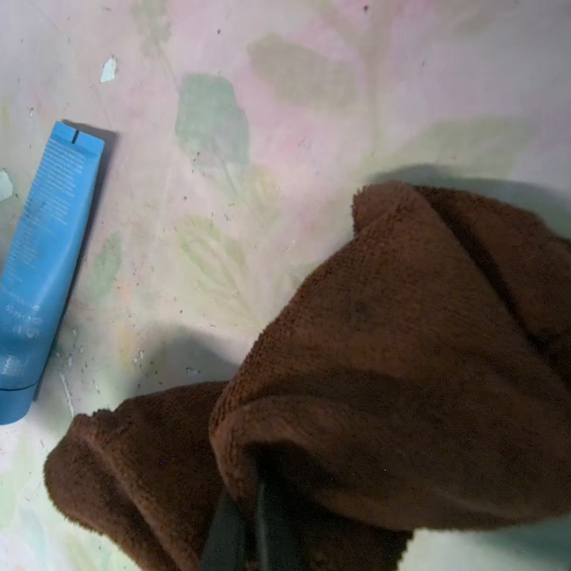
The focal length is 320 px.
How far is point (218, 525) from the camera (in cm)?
7.1
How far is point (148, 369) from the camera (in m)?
0.155
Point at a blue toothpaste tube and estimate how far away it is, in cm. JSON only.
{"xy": [35, 280], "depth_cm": 16.3}
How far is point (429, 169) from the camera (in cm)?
10.0
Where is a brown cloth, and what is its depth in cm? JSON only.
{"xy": [470, 329], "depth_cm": 7.6}
